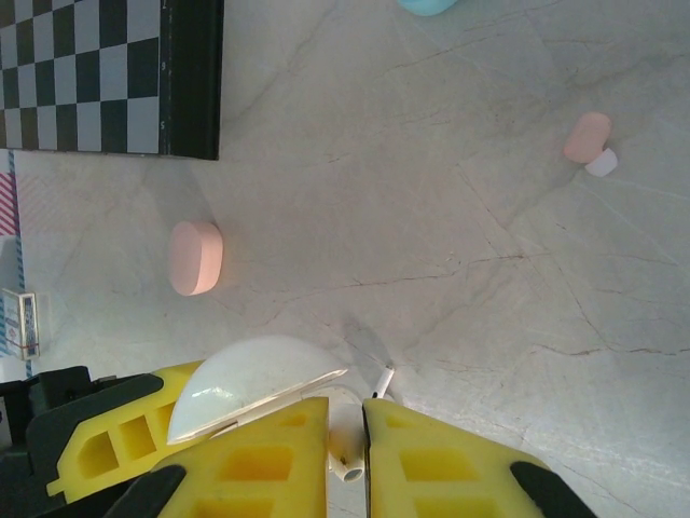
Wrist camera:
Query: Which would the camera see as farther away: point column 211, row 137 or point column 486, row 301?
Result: Point column 211, row 137
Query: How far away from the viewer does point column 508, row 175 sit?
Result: 21.2 cm
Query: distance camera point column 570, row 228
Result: 19.9 cm
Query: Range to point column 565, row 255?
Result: 20.1 cm
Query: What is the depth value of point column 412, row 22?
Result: 23.2 cm
